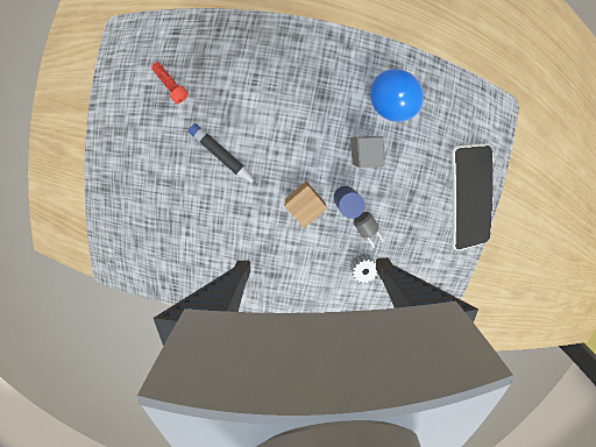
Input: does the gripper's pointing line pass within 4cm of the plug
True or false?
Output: false
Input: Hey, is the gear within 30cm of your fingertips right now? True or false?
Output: true
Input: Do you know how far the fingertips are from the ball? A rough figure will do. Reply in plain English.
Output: roughly 17cm
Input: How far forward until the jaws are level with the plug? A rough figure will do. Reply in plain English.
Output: About 11cm.
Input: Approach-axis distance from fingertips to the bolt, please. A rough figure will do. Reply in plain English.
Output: Roughly 12cm ahead of the tips.
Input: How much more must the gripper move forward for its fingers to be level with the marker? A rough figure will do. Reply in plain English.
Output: 12cm forward.
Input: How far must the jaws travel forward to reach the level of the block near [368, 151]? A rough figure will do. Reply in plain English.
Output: About 10cm along the axis.
